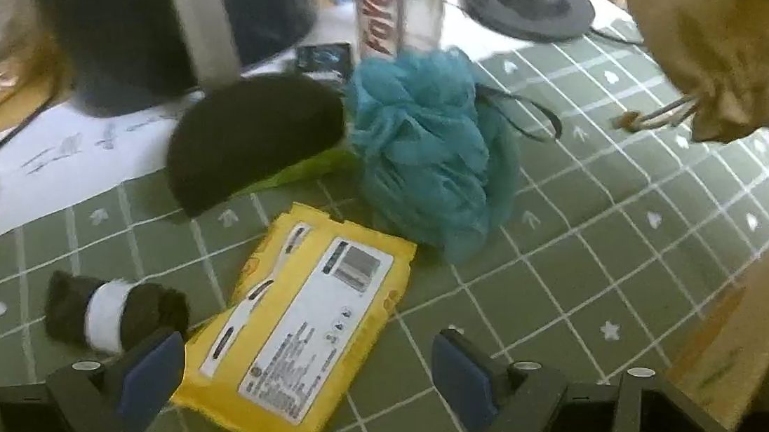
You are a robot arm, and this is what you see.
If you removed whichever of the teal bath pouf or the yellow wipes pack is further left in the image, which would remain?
The teal bath pouf.
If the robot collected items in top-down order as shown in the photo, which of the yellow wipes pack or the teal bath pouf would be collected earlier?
The teal bath pouf.
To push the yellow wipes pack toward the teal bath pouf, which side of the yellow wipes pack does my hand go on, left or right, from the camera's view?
Left.
